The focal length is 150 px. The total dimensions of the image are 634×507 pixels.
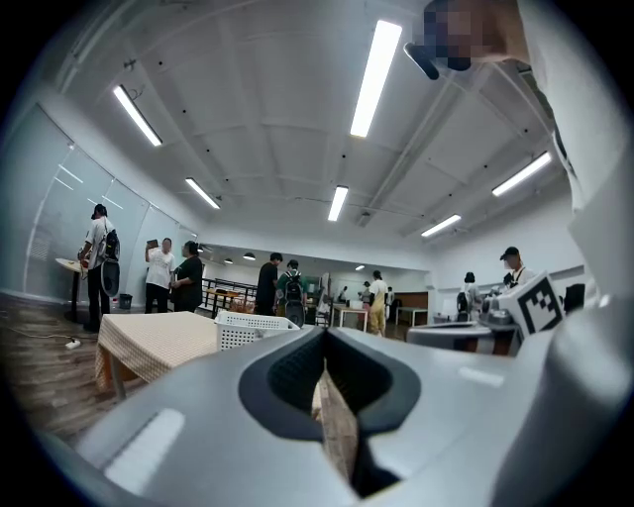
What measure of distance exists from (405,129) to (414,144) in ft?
0.98

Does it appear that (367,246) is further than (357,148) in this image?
Yes

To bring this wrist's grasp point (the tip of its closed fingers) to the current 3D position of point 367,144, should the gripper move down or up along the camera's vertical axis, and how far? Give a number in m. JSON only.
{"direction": "up", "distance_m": 1.935}

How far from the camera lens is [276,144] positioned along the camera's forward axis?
7.957ft

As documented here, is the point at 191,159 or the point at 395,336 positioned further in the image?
the point at 395,336

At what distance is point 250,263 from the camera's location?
5.46 m

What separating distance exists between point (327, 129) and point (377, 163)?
3.805 feet

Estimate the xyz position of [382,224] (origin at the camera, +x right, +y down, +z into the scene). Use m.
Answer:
(1.991, -0.898, 4.442)

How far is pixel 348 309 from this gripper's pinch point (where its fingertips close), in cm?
394.2

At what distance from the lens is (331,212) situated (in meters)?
3.00

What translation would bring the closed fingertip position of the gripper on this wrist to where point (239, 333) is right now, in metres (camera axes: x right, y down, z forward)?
(-0.280, 0.220, 0.325)

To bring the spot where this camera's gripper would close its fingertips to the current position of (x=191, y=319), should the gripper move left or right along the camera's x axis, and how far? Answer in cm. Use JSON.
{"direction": "left", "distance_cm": 102.5}

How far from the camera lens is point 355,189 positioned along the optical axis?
3.34 m

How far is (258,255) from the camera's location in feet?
17.93

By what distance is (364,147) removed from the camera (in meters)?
2.25

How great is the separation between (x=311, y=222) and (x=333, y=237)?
809 millimetres

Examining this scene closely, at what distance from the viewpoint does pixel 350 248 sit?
14.411 ft

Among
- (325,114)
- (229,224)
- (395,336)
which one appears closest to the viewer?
(325,114)

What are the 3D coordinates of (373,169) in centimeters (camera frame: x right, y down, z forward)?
(109.9, -167.9, 269.3)

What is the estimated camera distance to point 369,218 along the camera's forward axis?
4097 millimetres

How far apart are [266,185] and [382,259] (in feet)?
13.00

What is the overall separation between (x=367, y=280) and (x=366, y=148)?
4.29m

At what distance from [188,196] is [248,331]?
187.79 inches

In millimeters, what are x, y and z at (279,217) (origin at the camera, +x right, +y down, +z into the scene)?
(-1226, -1101, 4473)

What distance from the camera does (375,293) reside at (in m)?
2.90

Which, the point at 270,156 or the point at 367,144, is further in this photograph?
the point at 270,156

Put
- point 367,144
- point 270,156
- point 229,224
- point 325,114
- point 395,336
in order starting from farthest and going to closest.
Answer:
point 229,224 → point 395,336 → point 270,156 → point 367,144 → point 325,114
